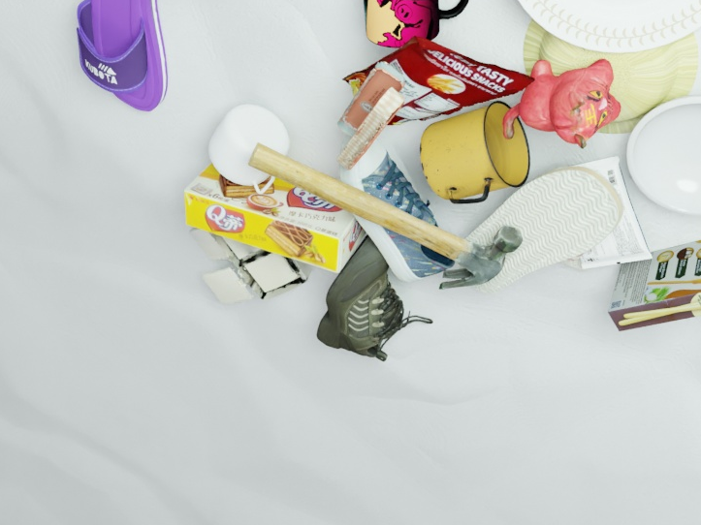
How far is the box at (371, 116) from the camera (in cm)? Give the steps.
Edges: (400, 81), (338, 162)
Real size across the view ≈ 11.4 cm
Size in the image = √((400 - 338)² + (162 - 81)²) = 102 px
Focal length ≈ 890 px
Depth = focal length · real size / size in the image = 890 · 11.4 / 102 = 99.5 cm
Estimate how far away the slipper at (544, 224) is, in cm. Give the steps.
Edges: (467, 239), (609, 182)
Real size across the view ≈ 18.5 cm
Size in the image = √((609 - 467)² + (239 - 182)²) = 153 px
Depth = focal length · real size / size in the image = 890 · 18.5 / 153 = 107.6 cm
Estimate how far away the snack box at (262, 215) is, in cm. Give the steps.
Edges: (185, 188), (359, 243)
Real size across the view ≈ 24.7 cm
Size in the image = √((359 - 185)² + (243 - 188)²) = 182 px
Depth = focal length · real size / size in the image = 890 · 24.7 / 182 = 120.8 cm
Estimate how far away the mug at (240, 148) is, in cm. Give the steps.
Edges: (273, 113), (222, 177)
Real size across the view ≈ 10.7 cm
Size in the image = √((273 - 222)² + (177 - 113)²) = 82 px
Depth = focal length · real size / size in the image = 890 · 10.7 / 82 = 116.1 cm
